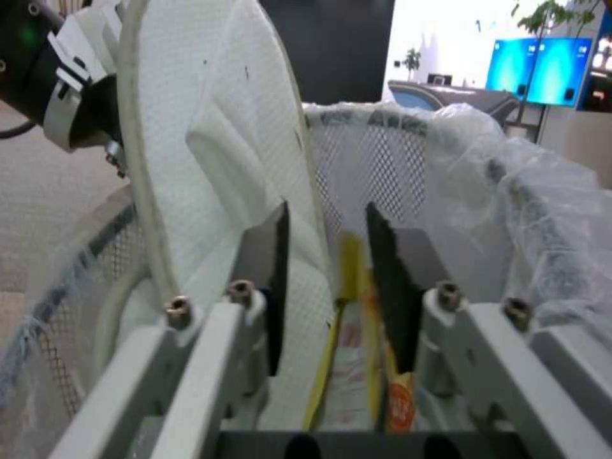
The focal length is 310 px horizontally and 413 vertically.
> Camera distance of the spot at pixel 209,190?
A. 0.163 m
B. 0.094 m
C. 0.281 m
A
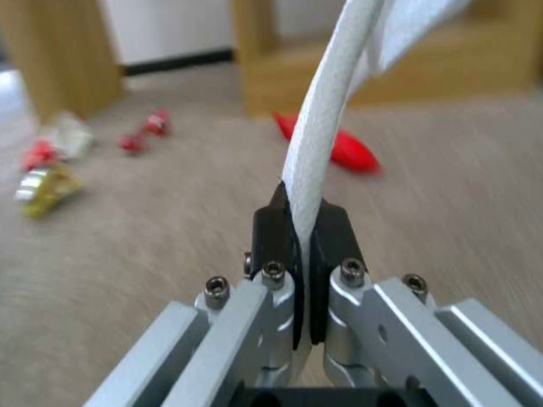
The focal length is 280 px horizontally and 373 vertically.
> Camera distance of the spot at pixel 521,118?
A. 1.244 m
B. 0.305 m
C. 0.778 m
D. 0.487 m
D
